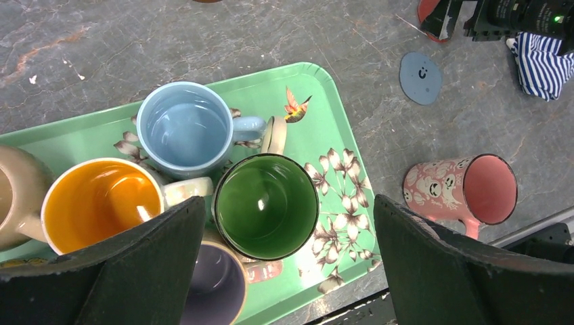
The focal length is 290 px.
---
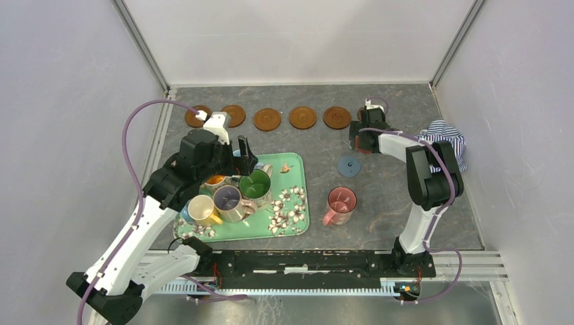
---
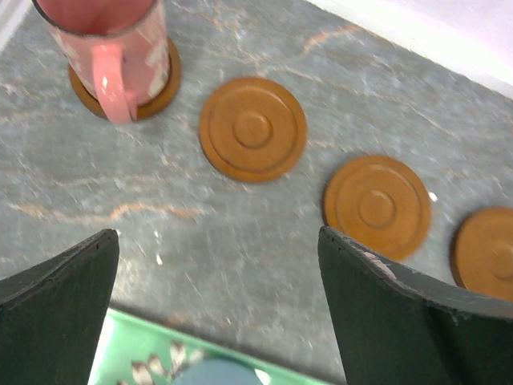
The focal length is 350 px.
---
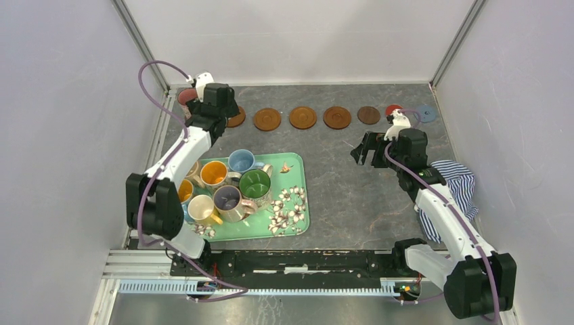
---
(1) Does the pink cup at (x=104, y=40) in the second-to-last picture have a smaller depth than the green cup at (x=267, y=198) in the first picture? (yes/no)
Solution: Yes
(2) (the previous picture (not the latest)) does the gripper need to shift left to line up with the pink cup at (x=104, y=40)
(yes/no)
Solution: Yes
